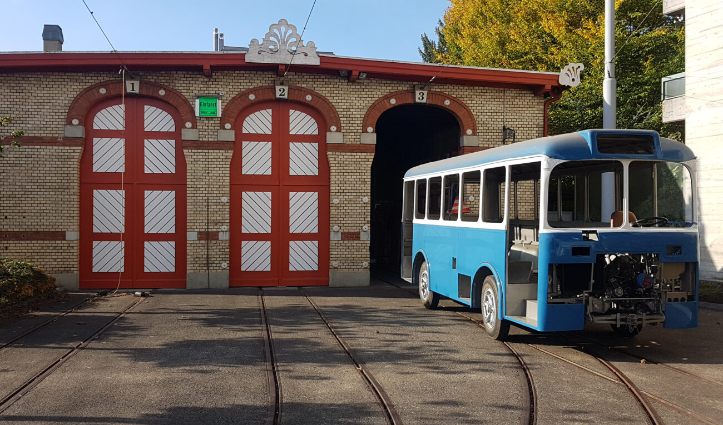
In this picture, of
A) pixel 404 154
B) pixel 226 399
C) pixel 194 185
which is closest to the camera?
pixel 226 399

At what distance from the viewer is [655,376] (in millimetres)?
7086

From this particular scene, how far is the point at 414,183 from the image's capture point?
1325 cm

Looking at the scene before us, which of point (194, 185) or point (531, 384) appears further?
point (194, 185)

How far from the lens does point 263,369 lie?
24.0 feet

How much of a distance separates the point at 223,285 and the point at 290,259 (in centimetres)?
172

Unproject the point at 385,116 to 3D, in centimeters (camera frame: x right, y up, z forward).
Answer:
(75, 303, 2083)

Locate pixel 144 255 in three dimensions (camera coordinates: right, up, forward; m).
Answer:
(-5.17, -1.03, 15.67)

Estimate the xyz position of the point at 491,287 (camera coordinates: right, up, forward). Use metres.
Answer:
(1.84, -1.06, 9.30)

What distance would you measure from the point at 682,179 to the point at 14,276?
38.1ft

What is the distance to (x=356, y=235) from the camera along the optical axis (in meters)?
16.1

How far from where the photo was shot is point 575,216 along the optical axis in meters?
9.39

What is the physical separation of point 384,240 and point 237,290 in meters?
9.80

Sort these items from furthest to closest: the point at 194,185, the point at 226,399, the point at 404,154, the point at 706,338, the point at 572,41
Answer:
the point at 572,41
the point at 404,154
the point at 194,185
the point at 706,338
the point at 226,399

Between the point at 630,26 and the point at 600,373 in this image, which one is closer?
the point at 600,373

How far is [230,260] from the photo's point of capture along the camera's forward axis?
1582cm

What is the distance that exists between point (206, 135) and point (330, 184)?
10.3 feet

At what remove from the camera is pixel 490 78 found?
1623 cm

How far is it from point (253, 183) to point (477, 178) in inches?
289

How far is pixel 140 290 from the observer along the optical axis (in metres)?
15.3

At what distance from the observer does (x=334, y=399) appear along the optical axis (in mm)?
6141

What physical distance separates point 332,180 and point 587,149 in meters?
8.57

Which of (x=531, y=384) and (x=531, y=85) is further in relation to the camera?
(x=531, y=85)
